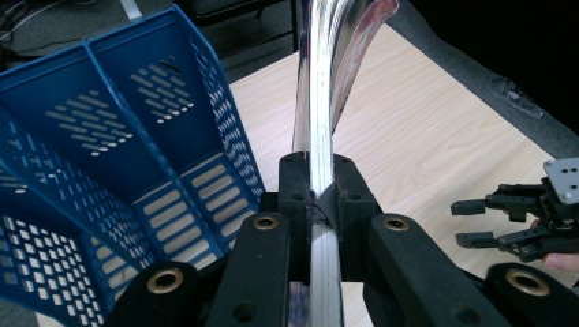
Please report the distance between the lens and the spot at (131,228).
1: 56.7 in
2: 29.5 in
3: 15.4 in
3
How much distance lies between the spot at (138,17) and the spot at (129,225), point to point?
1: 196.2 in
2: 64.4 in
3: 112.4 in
2
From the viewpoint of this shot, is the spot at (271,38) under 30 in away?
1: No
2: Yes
1
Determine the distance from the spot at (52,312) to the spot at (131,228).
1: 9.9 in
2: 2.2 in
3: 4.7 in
3
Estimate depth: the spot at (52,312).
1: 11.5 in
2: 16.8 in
1
